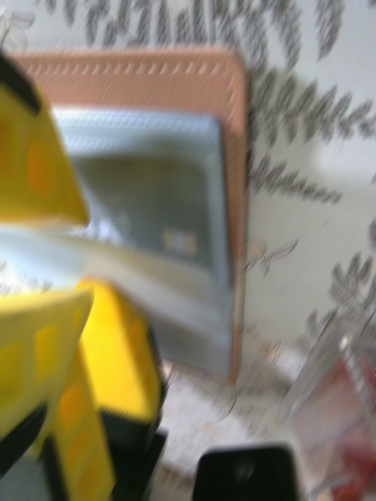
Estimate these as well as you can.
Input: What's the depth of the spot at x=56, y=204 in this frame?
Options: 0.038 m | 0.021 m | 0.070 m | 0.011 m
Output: 0.070 m
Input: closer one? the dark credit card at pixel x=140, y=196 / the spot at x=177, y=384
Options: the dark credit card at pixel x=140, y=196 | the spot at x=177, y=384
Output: the dark credit card at pixel x=140, y=196
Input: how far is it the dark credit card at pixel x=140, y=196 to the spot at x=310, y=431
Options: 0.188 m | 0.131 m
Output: 0.131 m
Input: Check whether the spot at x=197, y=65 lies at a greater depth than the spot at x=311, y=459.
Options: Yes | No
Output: No
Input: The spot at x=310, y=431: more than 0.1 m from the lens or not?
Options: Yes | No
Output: Yes
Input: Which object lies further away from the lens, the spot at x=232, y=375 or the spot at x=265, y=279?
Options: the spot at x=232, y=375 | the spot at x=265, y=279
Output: the spot at x=232, y=375
